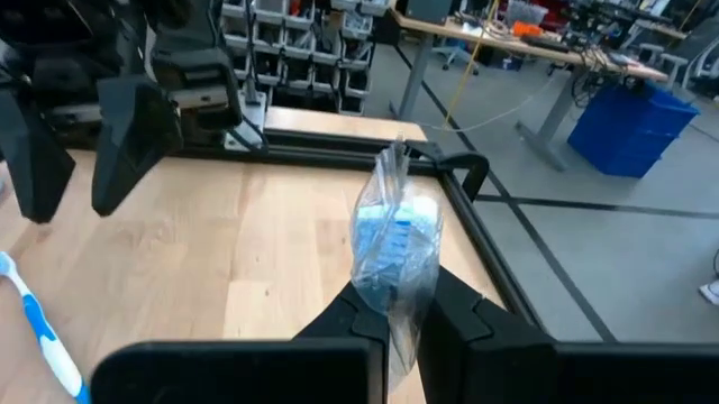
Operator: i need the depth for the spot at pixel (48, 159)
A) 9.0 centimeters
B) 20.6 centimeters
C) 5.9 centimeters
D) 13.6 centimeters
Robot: B
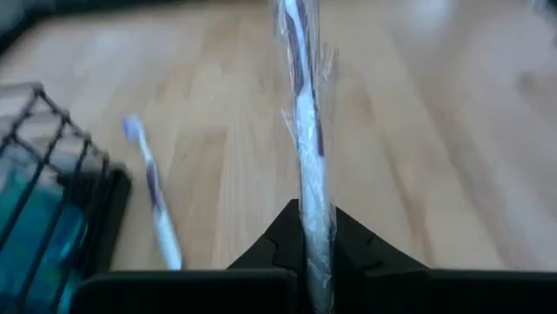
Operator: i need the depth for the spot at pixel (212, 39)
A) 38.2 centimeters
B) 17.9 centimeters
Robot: A
